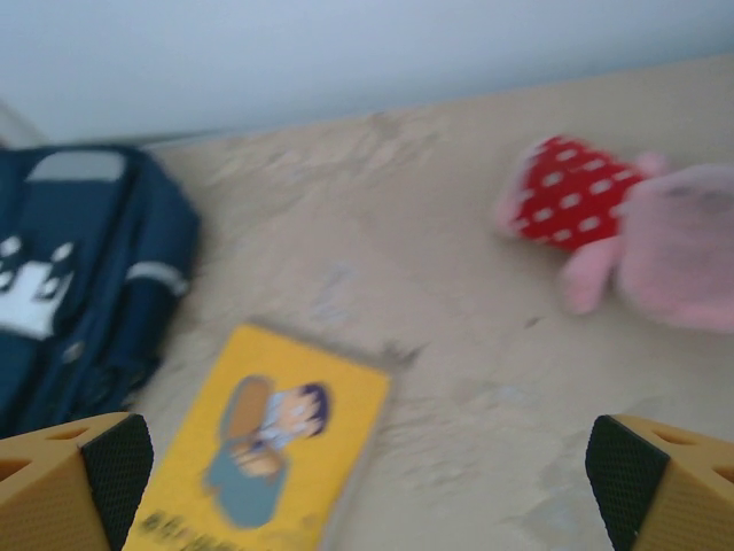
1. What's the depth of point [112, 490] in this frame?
0.083 metres
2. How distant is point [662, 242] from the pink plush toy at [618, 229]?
0.030 metres
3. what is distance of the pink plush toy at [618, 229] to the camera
0.293 metres
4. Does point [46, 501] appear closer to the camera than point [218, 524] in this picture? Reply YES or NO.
YES
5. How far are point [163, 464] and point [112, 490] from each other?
0.291 metres
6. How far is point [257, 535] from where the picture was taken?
0.291 metres
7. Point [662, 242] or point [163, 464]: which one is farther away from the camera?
Point [163, 464]
